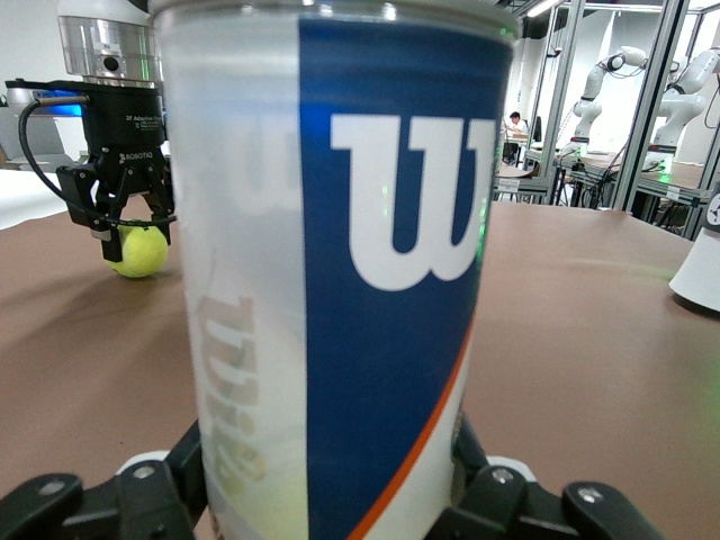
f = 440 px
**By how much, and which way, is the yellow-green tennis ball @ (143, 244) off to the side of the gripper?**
I'd say 9.1in to the left.

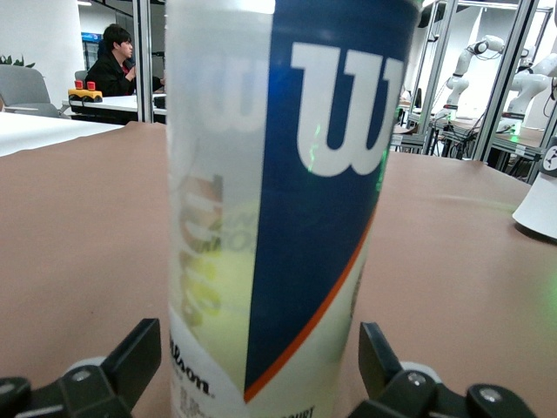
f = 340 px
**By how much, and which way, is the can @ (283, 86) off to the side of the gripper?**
I'd say 0.4in to the right.

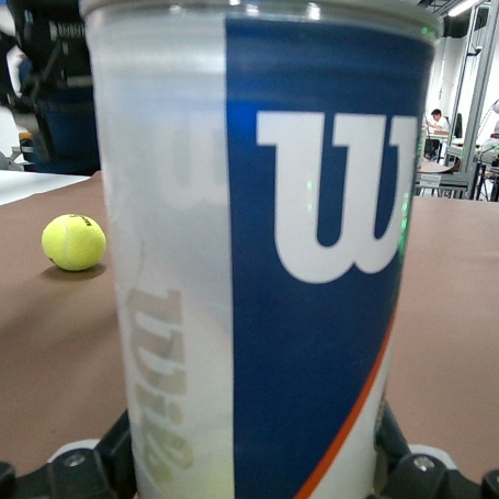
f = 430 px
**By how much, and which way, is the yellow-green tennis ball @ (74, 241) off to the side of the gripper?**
I'd say 9.2in to the left.

